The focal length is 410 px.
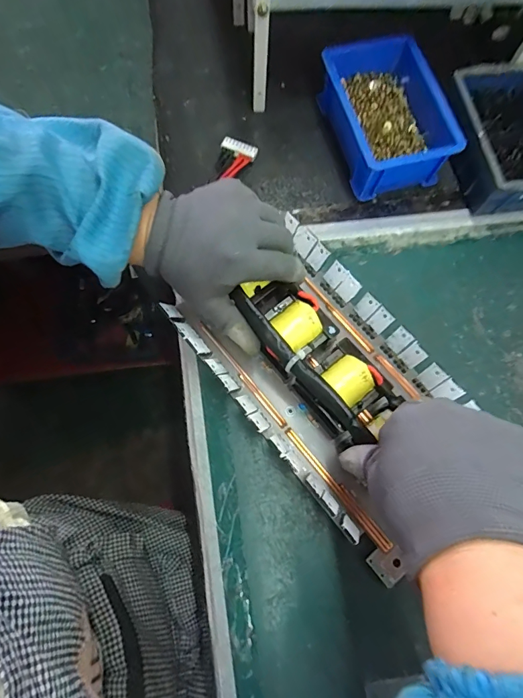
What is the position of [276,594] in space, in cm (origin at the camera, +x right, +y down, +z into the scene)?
(1.1, 18.5, 30.5)

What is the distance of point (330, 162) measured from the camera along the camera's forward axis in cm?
43.6

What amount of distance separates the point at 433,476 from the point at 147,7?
1.965 ft

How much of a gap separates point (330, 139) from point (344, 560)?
413mm

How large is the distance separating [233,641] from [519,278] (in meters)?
0.404

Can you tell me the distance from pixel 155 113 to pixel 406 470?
441 millimetres

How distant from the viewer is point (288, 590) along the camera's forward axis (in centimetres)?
30.7

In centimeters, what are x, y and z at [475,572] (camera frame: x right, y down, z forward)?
(9.1, 9.5, 17.2)

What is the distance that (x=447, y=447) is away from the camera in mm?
213

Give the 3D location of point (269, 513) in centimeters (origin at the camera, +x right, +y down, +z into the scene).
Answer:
(0.6, 13.0, 32.2)

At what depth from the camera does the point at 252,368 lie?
1.167 ft

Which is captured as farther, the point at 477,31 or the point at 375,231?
the point at 477,31

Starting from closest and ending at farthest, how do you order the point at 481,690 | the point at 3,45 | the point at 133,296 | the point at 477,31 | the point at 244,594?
the point at 481,690 → the point at 244,594 → the point at 3,45 → the point at 477,31 → the point at 133,296

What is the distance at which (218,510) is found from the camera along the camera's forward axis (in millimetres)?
322

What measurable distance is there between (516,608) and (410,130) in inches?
16.84

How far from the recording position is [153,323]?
854 mm

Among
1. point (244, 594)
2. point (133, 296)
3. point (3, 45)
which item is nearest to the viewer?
point (244, 594)

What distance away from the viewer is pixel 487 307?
0.386 meters

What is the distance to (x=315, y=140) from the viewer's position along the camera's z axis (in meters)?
0.442

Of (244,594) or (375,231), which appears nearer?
(244,594)

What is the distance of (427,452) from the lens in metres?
0.215

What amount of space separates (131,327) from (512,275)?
0.696m

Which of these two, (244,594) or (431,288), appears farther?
(431,288)
